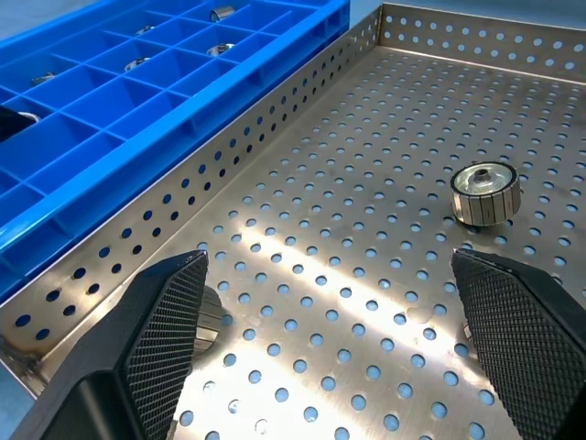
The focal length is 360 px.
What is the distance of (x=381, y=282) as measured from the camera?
213mm

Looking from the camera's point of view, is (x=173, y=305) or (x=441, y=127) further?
(x=441, y=127)

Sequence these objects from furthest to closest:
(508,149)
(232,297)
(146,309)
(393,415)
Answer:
(508,149), (232,297), (393,415), (146,309)

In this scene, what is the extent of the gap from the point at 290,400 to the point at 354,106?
0.26 m

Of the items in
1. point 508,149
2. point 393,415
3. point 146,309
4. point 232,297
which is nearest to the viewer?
point 146,309

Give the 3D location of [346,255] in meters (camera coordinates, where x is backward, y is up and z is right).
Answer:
(-0.228, -0.022, 0.037)

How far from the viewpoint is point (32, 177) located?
23.3 cm

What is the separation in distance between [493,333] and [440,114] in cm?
28.1

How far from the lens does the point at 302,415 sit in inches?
6.68

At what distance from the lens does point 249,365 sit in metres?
0.19

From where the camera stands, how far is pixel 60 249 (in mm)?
192

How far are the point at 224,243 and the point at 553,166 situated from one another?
245 mm

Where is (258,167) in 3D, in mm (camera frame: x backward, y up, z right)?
(-291, 43, -23)

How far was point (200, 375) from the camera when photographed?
0.19 meters

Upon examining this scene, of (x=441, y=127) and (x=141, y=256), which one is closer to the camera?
(x=141, y=256)

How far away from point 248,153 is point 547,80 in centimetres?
29.5

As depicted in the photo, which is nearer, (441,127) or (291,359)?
(291,359)

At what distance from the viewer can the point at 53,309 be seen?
190 mm

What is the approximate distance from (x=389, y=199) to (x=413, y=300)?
7.9cm

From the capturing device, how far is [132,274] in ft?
0.75

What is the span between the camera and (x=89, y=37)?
14.72 inches

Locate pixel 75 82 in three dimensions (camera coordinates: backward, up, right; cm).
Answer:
(-32.2, 12.4, -19.0)

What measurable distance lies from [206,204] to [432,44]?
0.986 feet
